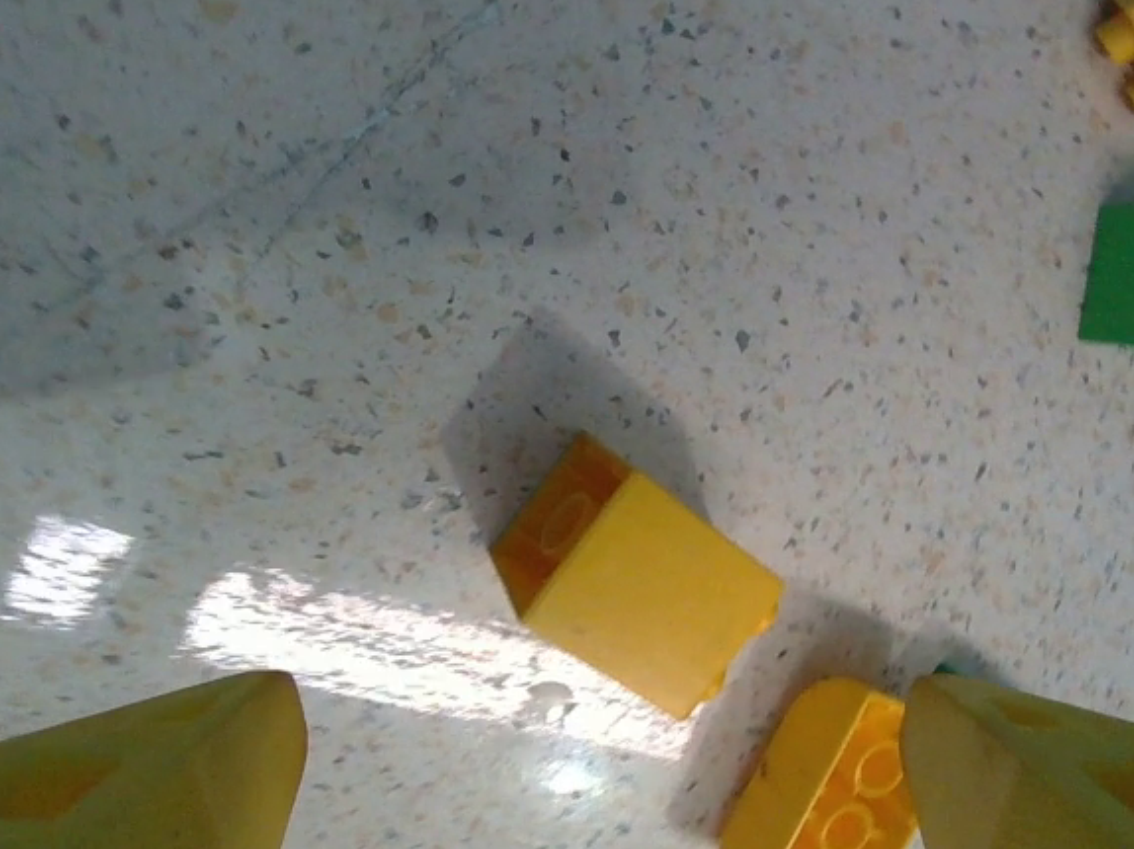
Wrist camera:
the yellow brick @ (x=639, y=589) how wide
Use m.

Around 0.031 m across.

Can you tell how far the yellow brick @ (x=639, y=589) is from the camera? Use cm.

It's about 12.9 cm away.

